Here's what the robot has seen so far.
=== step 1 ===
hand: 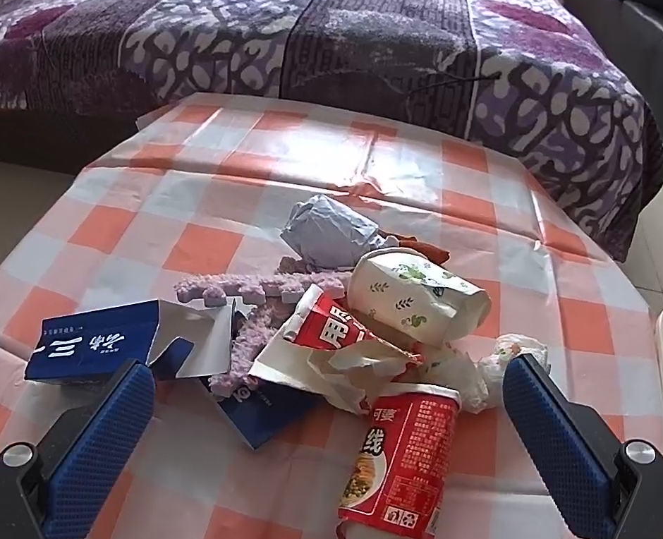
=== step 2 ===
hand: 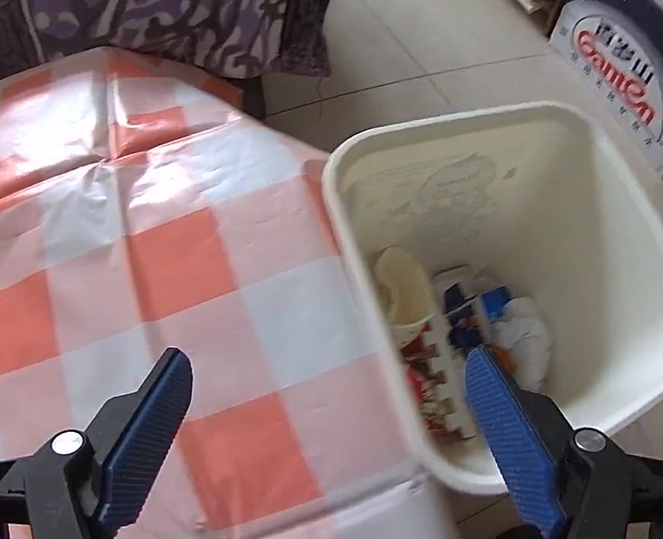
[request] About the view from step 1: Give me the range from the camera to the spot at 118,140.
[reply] I'd estimate 69.4 cm.
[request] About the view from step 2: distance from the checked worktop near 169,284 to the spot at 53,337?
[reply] It's about 7.8 cm.
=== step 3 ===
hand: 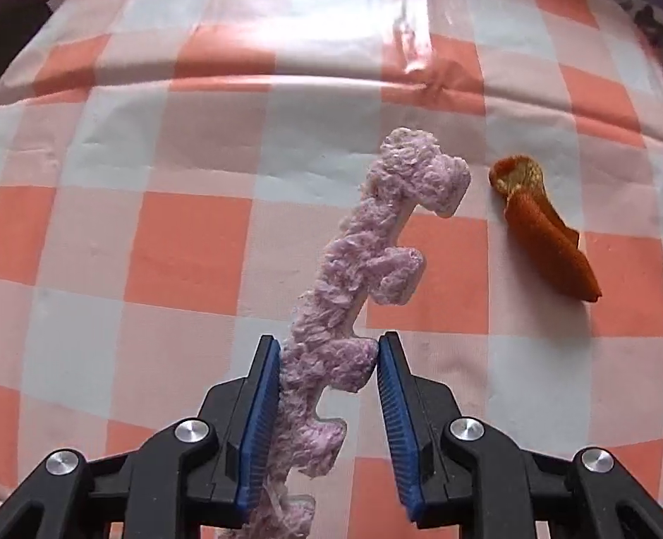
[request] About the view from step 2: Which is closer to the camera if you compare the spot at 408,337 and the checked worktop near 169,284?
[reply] The checked worktop near 169,284 is closest.
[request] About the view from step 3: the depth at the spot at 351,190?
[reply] Its depth is about 20.3 cm.
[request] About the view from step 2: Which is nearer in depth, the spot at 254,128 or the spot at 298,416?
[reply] Pretty sure it's the spot at 298,416.
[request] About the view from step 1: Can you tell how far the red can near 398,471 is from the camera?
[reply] 21.3 cm, roughly.
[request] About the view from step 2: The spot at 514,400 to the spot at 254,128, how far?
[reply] I'd say 24.5 cm.
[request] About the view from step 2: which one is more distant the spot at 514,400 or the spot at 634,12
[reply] It would be the spot at 634,12.
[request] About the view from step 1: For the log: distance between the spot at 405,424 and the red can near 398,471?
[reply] Estimated: 2.8 cm.
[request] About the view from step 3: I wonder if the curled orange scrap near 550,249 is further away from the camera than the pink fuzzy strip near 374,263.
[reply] Yes
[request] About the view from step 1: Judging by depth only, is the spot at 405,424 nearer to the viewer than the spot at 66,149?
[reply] Yes
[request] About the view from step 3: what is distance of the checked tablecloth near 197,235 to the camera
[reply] Roughly 19.6 cm.
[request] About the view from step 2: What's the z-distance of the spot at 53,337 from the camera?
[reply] Somewhere near 20.7 cm.
